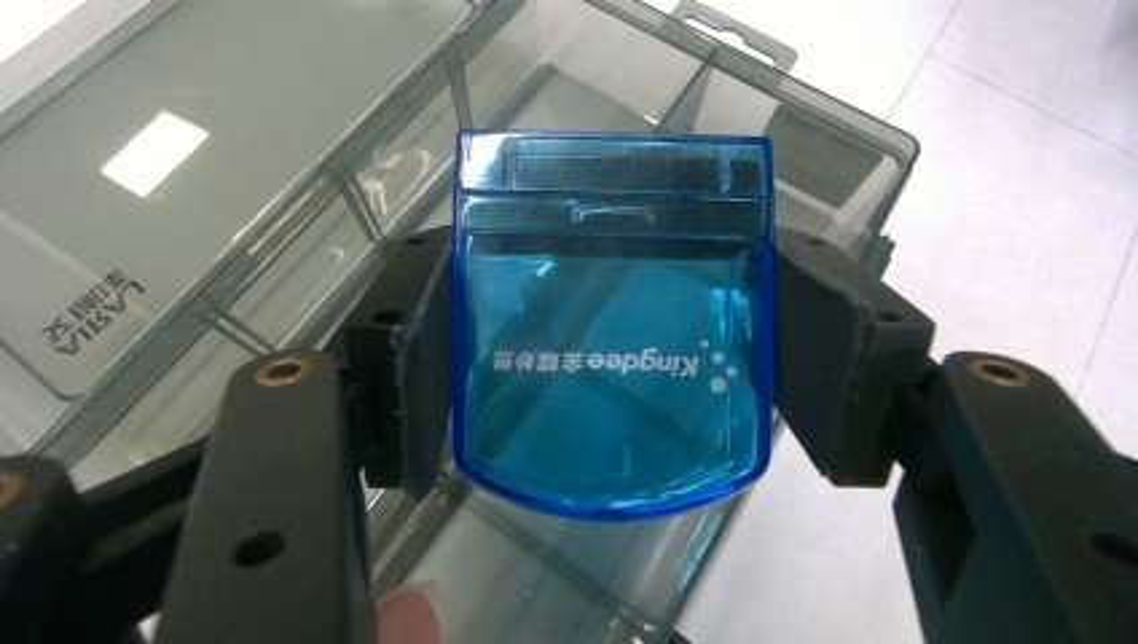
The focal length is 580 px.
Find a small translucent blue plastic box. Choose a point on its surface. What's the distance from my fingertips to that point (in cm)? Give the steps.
Where the fingertips would meet: at (594, 296), depth ≈ 10.8 cm
Small translucent blue plastic box: at (613, 323), depth ≈ 9.6 cm
Forward = object depth - fingertip depth = 9.6 - 10.8 = -1.2 cm
Right of the fingertips ≈ 0.3 cm
Down from the fingertips ≈ 0.5 cm
Straight-line distance = √(forward² + right² + down²) = √((-1.2)² + 0.3² + 0.5²) = 1.3 cm
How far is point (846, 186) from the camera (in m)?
0.185
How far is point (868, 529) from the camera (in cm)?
16.3
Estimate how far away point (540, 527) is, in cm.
15.9
